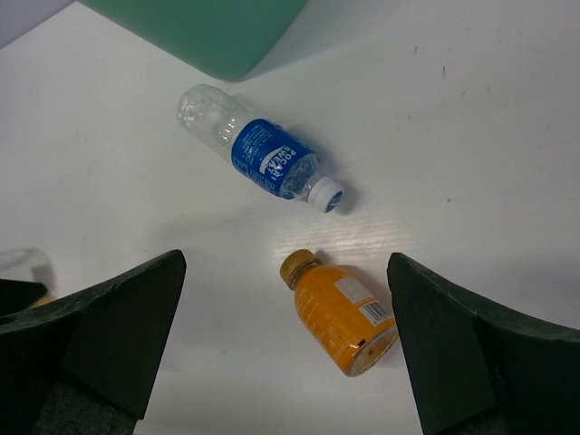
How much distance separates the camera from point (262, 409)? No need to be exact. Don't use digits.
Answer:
thirty-eight centimetres
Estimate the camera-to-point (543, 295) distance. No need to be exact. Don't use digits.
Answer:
twenty-eight centimetres
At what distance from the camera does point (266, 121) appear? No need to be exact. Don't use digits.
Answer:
thirty-six centimetres
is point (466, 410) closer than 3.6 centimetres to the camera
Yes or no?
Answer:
no
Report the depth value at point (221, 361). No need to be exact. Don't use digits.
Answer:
forty-one centimetres
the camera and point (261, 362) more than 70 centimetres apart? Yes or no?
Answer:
no
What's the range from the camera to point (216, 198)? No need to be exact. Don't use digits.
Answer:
forty-three centimetres
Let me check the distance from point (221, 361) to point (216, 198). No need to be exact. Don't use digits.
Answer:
nineteen centimetres
